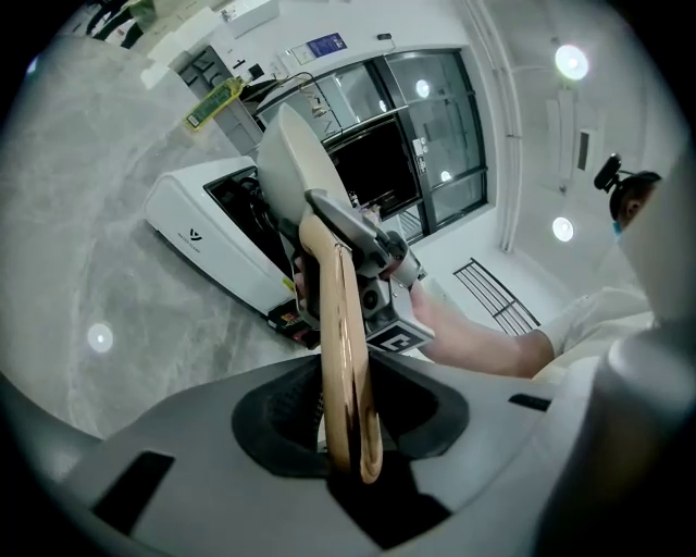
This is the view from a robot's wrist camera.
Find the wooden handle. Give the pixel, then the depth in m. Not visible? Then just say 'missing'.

(339, 337), 0.10 metres

